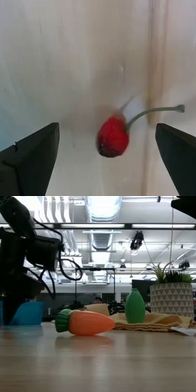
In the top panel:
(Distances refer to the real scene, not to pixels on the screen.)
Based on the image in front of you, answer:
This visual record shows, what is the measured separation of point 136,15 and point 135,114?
58 mm

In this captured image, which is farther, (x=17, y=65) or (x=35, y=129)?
(x=35, y=129)

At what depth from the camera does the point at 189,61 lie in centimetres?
9.8

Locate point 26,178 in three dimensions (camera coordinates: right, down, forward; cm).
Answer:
(-2.6, 3.0, 6.4)

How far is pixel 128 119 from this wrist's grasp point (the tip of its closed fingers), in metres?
0.02

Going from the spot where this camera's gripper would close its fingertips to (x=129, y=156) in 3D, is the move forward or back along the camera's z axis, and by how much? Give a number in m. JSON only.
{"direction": "forward", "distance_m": 0.022}

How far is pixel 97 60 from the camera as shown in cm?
9.7

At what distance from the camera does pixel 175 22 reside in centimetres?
8.9

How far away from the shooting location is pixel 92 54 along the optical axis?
0.311 feet

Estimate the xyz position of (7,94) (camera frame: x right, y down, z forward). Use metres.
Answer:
(-0.055, -0.002, 0.104)

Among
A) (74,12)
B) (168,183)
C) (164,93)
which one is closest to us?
(74,12)

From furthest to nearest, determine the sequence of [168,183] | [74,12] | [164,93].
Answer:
1. [168,183]
2. [164,93]
3. [74,12]

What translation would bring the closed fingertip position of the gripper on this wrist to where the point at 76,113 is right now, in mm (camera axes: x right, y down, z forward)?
(-20, -10, 3)

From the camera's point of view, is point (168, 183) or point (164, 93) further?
point (168, 183)

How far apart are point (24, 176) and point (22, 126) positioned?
0.06 m

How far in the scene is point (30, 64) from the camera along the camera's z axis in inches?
3.80

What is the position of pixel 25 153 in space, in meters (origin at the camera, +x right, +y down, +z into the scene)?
(-0.027, 0.021, 0.065)

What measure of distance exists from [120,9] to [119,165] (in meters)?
0.11

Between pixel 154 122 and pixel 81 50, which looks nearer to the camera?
pixel 81 50

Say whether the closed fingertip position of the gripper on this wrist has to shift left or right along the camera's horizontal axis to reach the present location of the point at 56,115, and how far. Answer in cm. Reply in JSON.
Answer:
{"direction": "left", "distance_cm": 3.3}

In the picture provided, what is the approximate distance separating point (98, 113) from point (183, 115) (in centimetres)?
5.5

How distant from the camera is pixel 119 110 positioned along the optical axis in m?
0.11

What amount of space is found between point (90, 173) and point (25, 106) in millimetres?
73

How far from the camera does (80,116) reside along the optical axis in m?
0.11

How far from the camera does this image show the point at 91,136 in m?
0.12

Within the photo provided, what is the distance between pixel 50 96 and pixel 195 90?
3.43 inches

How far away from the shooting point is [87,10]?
85 mm
